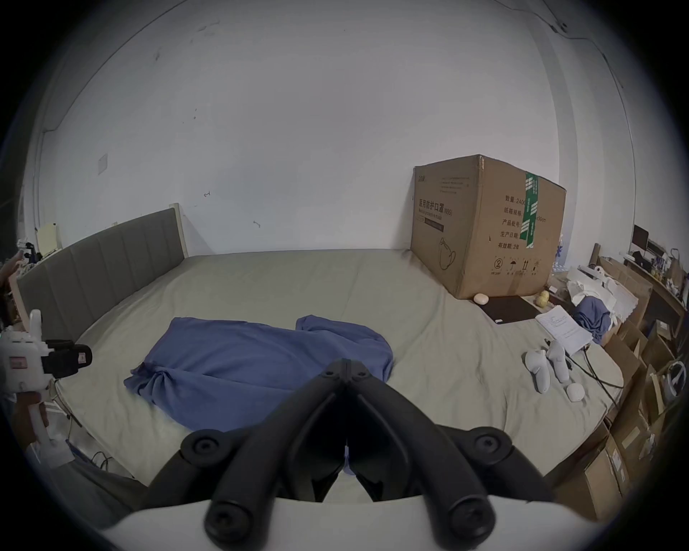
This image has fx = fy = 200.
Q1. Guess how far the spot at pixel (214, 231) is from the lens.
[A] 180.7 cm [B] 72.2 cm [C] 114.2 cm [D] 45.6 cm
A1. [C]

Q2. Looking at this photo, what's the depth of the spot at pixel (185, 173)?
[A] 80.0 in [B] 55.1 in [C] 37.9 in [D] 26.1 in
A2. [C]

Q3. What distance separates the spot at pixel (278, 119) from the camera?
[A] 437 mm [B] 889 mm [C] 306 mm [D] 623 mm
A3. [B]

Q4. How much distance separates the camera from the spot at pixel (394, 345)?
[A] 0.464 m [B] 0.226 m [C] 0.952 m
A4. [A]

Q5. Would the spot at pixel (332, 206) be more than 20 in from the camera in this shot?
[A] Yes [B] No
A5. [A]

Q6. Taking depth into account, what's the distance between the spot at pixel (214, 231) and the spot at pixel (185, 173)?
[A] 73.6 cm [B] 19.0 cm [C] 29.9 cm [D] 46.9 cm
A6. [D]

